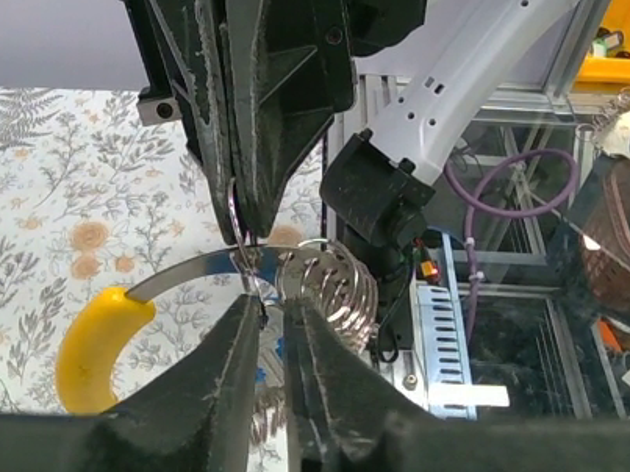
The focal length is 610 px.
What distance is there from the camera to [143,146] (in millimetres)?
715

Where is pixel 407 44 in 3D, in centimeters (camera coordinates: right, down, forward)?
(11.8, -24.6, 78.6)

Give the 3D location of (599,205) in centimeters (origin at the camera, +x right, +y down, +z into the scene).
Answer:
(31.7, -3.4, 69.4)

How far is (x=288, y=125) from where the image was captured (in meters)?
0.20

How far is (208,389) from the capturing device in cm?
8.6

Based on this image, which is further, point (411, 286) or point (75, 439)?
point (411, 286)

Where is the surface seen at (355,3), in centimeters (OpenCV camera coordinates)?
(1.9, -11.1, 29.1)

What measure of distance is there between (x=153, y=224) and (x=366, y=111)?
0.31 m

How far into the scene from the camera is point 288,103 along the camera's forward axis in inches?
7.82

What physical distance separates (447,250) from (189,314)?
0.27 meters

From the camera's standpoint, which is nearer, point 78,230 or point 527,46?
point 527,46

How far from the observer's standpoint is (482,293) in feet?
1.99

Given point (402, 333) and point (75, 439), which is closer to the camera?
point (75, 439)

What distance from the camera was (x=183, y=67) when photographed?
0.508 ft

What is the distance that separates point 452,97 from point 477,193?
214 millimetres

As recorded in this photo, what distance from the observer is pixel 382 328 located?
1.821 feet

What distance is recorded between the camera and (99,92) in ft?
2.54

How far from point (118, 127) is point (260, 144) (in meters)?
0.63

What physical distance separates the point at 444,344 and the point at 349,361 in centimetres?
48.7

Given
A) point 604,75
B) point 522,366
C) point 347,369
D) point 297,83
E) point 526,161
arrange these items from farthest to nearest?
point 604,75
point 526,161
point 522,366
point 297,83
point 347,369

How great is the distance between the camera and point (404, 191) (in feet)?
1.62

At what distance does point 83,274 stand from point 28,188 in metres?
0.15

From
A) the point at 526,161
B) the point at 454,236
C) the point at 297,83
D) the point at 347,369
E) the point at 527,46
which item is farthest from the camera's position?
the point at 526,161
